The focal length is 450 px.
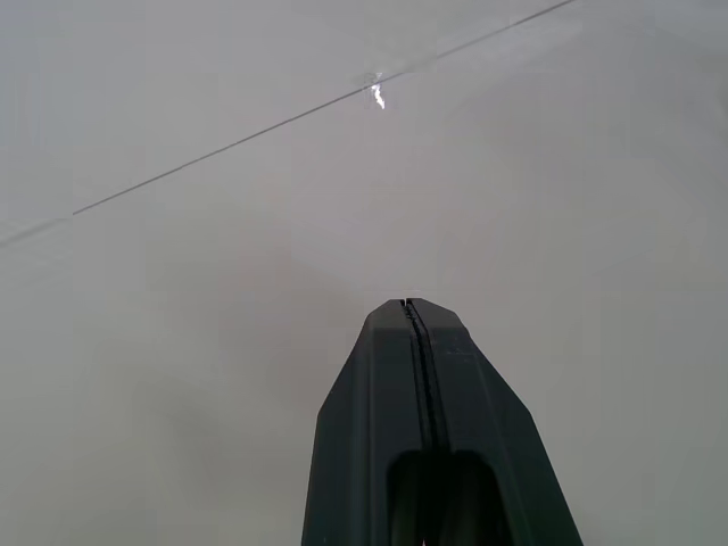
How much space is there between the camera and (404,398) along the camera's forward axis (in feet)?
0.209

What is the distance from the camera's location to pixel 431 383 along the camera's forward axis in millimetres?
65

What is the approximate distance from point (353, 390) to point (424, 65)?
0.257m

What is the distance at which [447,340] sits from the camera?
72 mm

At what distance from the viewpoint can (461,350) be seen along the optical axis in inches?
2.78

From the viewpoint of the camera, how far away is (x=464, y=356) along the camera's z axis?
0.070 metres

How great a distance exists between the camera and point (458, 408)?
62 mm

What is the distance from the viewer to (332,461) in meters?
0.060

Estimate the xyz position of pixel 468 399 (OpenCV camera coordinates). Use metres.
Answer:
(0.015, 0.018, 0.064)

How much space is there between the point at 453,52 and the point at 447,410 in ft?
0.900

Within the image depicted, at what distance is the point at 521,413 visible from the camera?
0.211 feet

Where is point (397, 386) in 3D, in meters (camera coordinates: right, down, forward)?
(0.005, 0.016, 0.065)

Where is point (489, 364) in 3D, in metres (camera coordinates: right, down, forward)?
(0.020, 0.014, 0.070)

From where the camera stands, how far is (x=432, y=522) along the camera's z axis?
0.207ft
